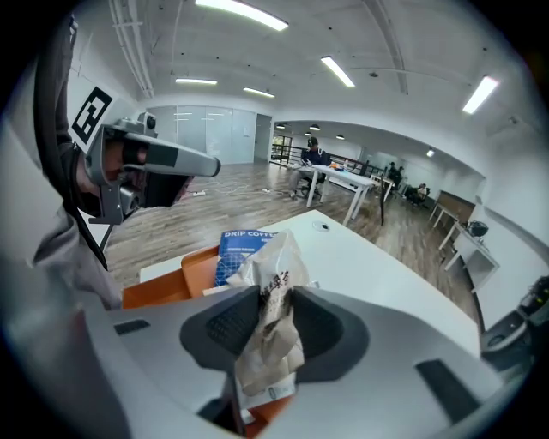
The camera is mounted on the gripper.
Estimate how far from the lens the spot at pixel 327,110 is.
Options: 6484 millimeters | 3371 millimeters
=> 3371 millimeters
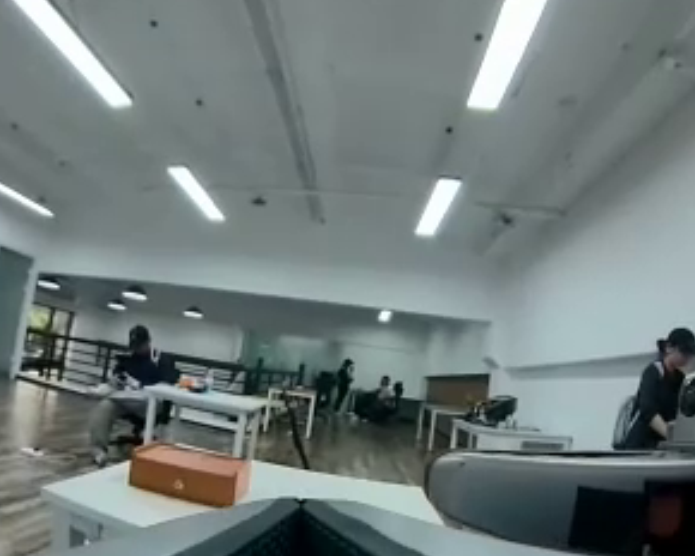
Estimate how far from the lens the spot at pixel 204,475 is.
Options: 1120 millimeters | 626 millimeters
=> 626 millimeters
